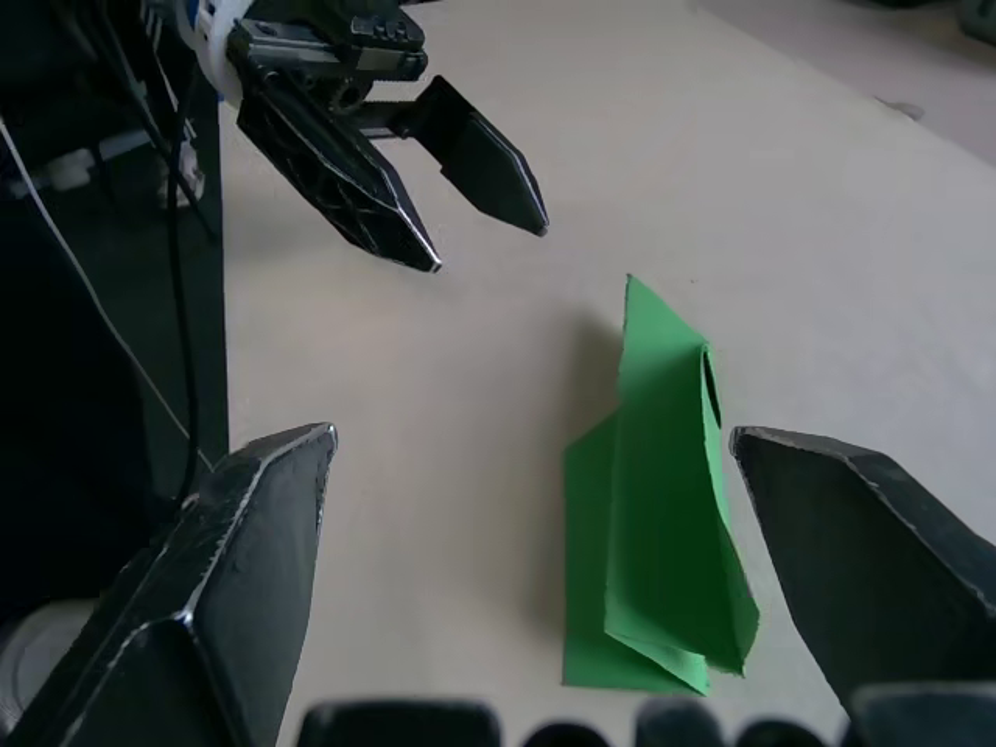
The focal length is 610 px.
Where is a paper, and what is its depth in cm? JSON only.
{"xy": [662, 610], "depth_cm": 14.9}
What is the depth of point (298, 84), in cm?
18.7
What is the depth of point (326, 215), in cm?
19.2
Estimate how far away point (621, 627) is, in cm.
14.7
